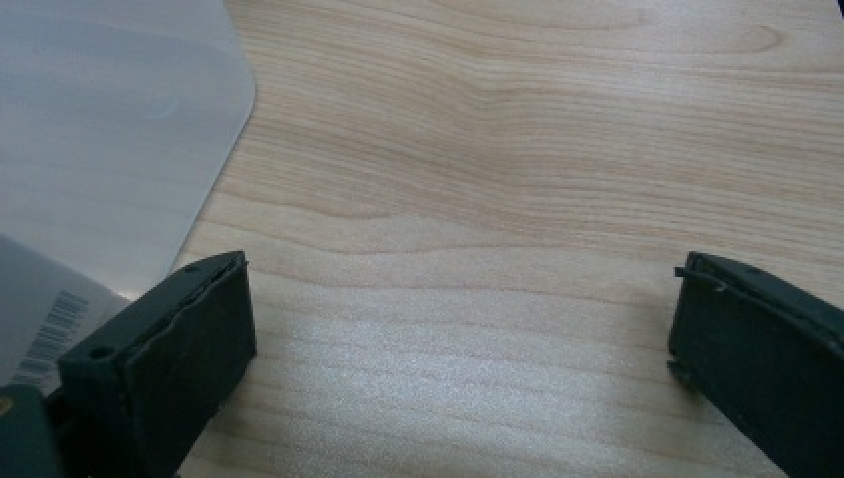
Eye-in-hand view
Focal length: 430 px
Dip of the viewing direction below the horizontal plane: 63°
